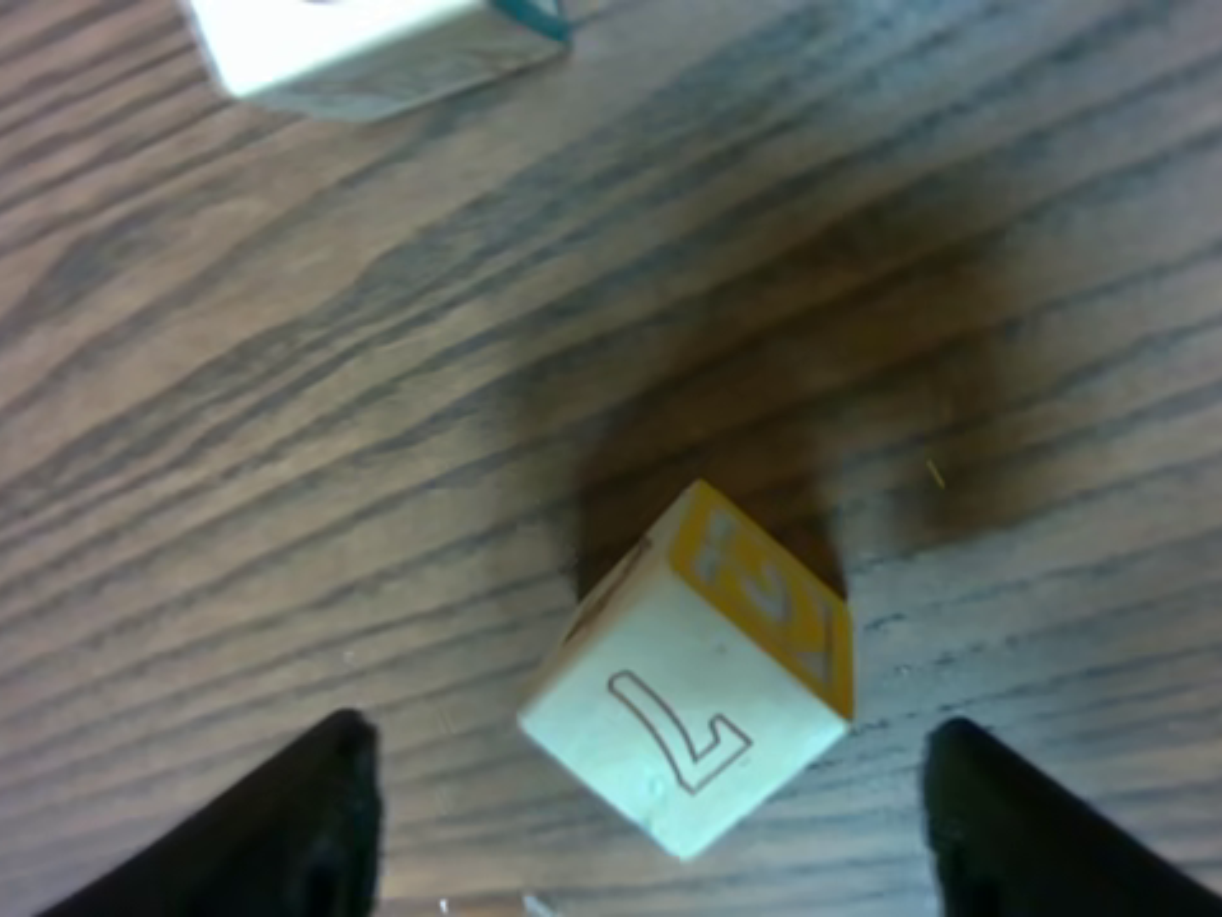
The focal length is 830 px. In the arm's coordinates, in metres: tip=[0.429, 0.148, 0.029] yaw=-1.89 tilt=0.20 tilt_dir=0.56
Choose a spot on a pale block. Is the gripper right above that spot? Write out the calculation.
Pale block: pixel (688, 704)
Spot straight below the gripper: (675, 741)
Gap right in the image ~ 0.001 m
Gap up in the image ~ 0.006 m
Image right, in the arm's axes = (cos(yaw), sin(yaw)) = (cos(-1.89), sin(-1.89)) = (-0.314, -0.949)
Image up, in the arm's axes = (-sin(yaw), cos(yaw)) = (0.949, -0.314)
Move = gap right * image right + gap up * image up = 0.001 * (-0.314, -0.949) + 0.006 * (0.949, -0.314) = (0.005, -0.003) m
New position = tip + move = (0.429, 0.148) + (0.005, -0.003) = (0.434, 0.145) m
Length of the move = sqrt(0.005**2 + (-0.003)**2) = 0.006 m
Lined up (within 0.02 m)? 0.006 < 0.02, so yes
